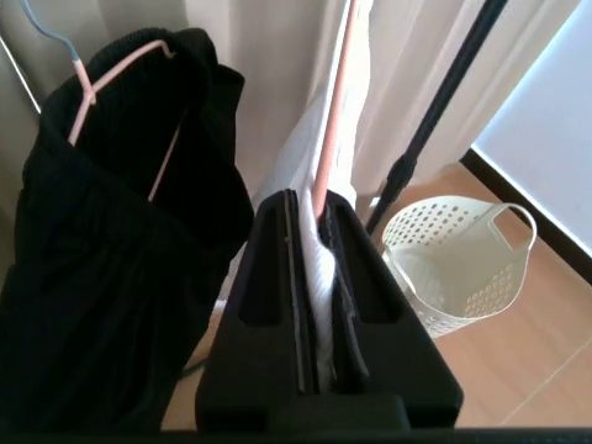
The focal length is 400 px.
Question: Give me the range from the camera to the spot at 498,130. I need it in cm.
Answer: 146.5 centimeters

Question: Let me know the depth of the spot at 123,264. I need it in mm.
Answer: 248 millimeters

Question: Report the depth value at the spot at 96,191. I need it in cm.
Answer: 21.9 centimeters

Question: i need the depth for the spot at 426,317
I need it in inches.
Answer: 40.9 inches

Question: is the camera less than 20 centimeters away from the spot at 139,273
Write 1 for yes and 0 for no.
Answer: 0

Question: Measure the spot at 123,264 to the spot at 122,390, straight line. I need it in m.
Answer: 0.091 meters

